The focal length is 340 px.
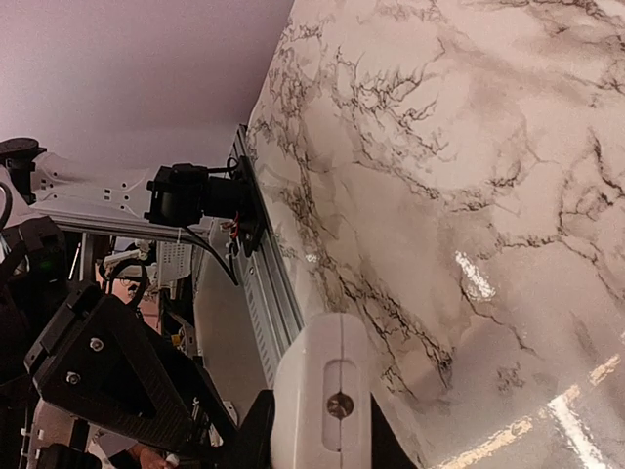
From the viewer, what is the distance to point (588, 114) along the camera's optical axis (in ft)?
0.333

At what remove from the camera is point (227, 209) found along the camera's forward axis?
49.3cm

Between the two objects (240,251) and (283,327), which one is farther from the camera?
(240,251)

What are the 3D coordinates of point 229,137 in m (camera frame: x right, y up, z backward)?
(-0.155, 0.196, -0.669)

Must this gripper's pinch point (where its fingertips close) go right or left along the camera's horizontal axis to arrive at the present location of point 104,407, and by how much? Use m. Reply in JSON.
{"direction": "left", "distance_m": 0.087}

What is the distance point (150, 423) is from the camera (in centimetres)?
11.0

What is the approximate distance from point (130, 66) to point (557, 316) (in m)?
0.675

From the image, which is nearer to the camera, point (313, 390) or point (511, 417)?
point (313, 390)

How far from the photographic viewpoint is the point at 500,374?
0.130 metres

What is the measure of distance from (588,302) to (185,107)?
0.665m

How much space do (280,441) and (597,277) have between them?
12.7 cm

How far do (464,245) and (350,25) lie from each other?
0.255m

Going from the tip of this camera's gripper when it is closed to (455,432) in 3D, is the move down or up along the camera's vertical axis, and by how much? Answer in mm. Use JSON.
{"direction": "down", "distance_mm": 55}

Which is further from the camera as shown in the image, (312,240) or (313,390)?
(312,240)

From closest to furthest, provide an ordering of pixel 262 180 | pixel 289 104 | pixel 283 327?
pixel 283 327 → pixel 289 104 → pixel 262 180

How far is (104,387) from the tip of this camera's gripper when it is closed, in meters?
0.104

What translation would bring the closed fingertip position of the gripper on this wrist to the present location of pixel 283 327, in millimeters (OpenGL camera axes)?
(-25, -53, -262)

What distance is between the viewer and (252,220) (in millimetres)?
461

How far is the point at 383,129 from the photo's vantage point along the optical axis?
0.776 ft

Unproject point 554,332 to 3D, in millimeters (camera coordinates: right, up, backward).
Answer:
(105, -42, -110)

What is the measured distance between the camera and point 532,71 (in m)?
0.126

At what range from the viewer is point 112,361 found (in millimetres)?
130

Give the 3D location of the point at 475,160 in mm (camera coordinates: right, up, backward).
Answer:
(90, 38, -160)

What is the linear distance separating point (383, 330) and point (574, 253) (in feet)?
0.437

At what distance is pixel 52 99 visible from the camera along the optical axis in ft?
1.617

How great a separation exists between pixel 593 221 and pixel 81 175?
0.513 metres

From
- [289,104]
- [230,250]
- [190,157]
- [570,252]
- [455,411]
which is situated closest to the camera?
[570,252]
